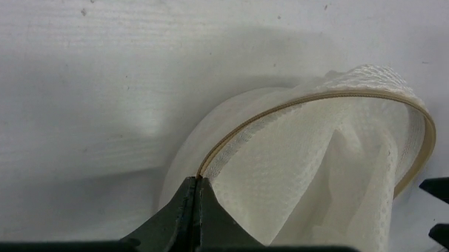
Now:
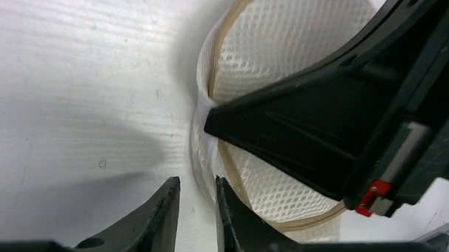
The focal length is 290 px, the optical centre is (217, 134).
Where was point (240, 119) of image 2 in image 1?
moved
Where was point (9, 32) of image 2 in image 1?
out of view
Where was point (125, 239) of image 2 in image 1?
on the gripper
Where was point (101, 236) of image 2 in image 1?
on the gripper
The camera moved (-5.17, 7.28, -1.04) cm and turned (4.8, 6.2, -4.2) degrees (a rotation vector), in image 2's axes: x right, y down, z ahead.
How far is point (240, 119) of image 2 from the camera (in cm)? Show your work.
Match in image 1: it moved, so can't triangulate
Estimated depth ≈ 15.1 cm
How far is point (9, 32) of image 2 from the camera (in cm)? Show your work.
Match in image 1: out of view, so can't triangulate
Estimated depth ≈ 11.5 cm
